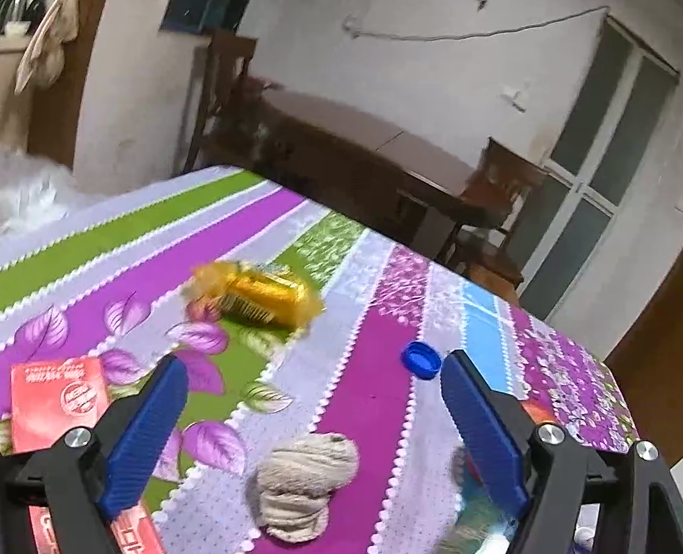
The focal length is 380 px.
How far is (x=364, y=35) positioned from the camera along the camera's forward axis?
189.7cm

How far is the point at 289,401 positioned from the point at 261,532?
0.102m

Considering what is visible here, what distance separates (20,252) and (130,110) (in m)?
1.436

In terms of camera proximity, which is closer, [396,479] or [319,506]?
[319,506]

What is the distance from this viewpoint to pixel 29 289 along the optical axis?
21.4 cm

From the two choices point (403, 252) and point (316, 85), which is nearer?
point (403, 252)

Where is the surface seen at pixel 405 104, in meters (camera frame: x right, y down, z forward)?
(0.390, -1.014, 2.031)

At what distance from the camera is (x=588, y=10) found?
1459mm

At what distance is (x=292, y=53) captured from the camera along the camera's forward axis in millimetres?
2031

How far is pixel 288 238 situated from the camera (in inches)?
17.80

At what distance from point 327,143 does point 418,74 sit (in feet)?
4.062

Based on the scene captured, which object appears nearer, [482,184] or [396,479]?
[396,479]

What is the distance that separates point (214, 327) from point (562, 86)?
7.747 feet

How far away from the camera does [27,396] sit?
0.415ft

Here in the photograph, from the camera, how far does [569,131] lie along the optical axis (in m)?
1.882

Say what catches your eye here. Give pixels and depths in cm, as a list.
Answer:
- red booklet [58, 402]: 13.5 cm
- crumpled grey wad [302, 484]: 16.6 cm
- striped tablecloth [361, 409]: 27.1 cm
- blue bottle cap [422, 360]: 34.3 cm
- gold foil wrapper [260, 295]: 29.3 cm

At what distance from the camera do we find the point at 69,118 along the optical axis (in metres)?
1.027

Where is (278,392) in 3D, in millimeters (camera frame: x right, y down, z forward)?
(-43, 82, 254)
